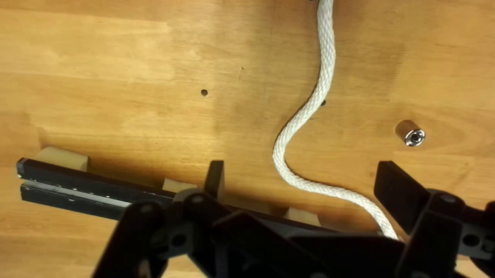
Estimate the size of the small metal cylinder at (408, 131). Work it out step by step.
Actual span: about 3.8 cm
Edges: (399, 122), (420, 143)
Span in the image = sqrt((420 - 399)^2 + (143 - 122)^2) = 30 px
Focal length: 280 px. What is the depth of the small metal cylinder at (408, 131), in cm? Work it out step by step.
Distance = focal length * actual span / span in the image = 280 * 3.8 / 30 = 35.5 cm
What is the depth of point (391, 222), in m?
0.479
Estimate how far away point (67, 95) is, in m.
0.381
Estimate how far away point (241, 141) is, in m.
0.414
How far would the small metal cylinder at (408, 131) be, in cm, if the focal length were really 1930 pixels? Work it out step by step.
Distance = focal length * actual span / span in the image = 1930 * 3.8 / 30 = 244.5 cm
